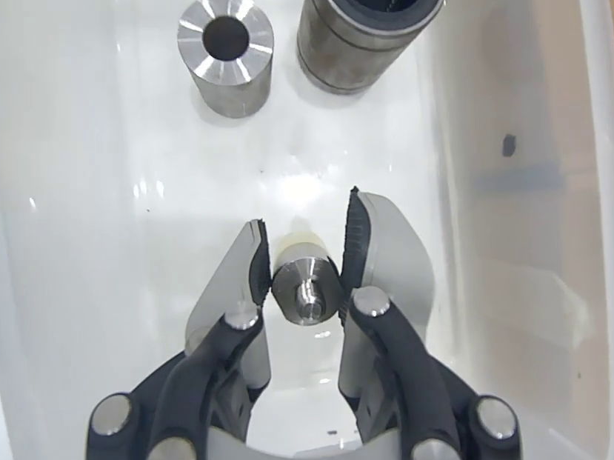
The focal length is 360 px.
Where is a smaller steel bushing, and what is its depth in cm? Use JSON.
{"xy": [229, 48], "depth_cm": 14.5}
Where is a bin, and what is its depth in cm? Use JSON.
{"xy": [598, 141], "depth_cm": 11.1}
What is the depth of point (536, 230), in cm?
14.2
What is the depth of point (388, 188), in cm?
20.1
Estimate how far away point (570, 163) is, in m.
0.12
